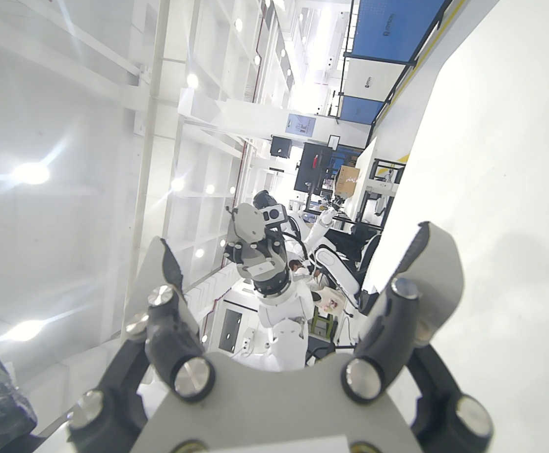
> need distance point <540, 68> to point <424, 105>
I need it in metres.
I'd say 2.730 m.
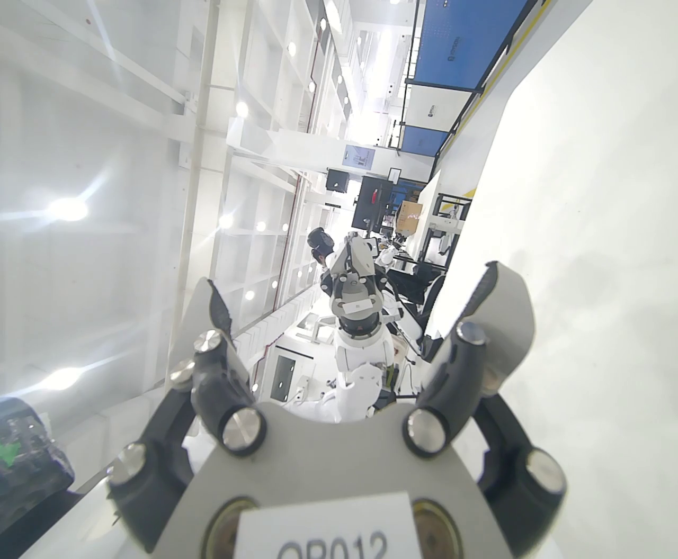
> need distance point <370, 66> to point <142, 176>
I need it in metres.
I'd say 5.297 m.
